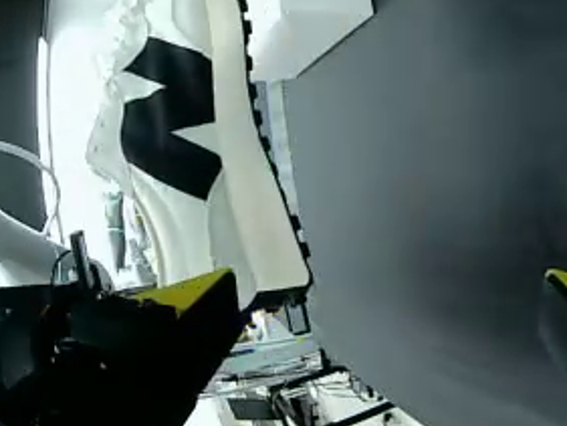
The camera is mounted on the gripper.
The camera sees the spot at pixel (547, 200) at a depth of 32.7 centimetres.
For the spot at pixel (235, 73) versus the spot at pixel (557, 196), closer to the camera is the spot at pixel (235, 73).
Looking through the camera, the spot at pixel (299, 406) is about 487.0 centimetres away.
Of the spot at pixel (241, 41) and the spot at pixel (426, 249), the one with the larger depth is the spot at pixel (426, 249).
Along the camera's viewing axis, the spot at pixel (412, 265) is 57.7 centimetres out.
